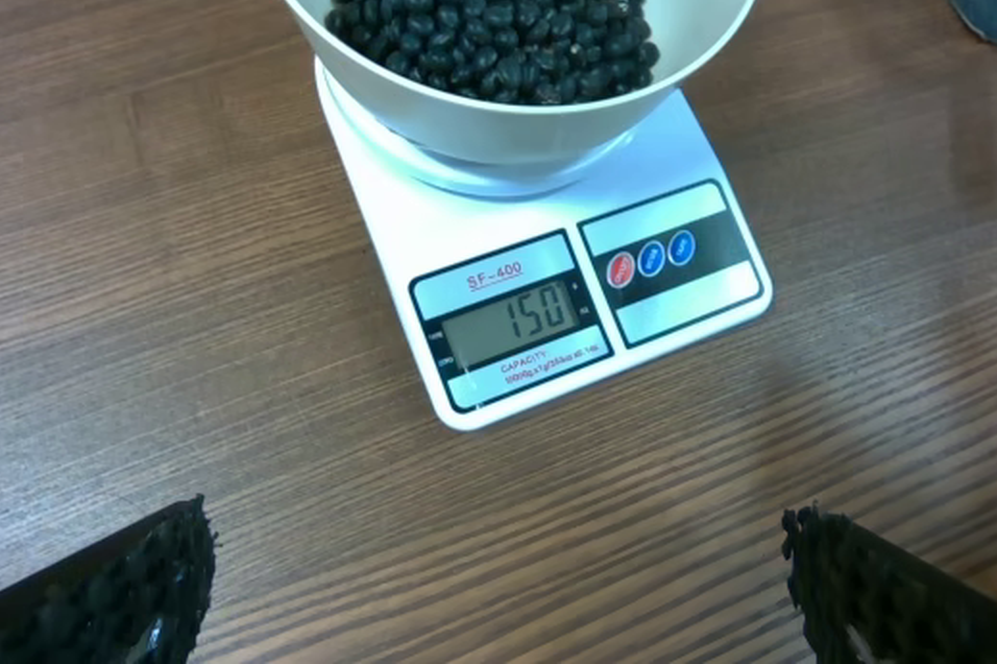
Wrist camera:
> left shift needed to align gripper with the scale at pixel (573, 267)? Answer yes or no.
no
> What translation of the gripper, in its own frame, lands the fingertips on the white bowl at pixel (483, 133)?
left by 1.0 centimeters, then up by 4.0 centimeters, then forward by 12.2 centimeters
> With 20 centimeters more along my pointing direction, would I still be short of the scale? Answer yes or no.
no
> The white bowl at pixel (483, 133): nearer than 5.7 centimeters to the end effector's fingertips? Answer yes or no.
no
